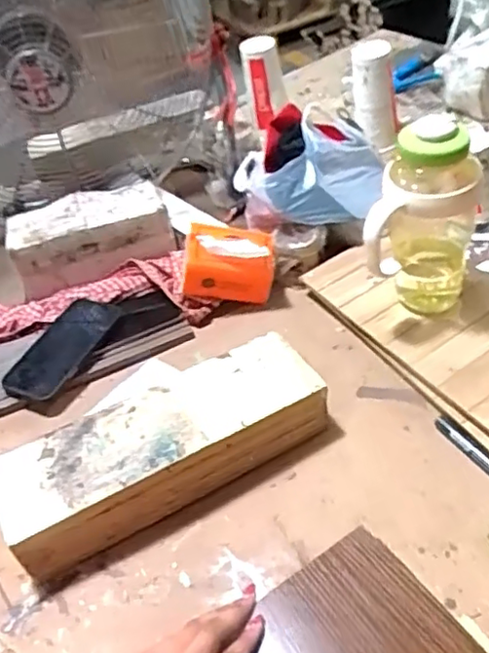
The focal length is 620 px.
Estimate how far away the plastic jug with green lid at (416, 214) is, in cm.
70.4
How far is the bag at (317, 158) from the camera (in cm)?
91.9
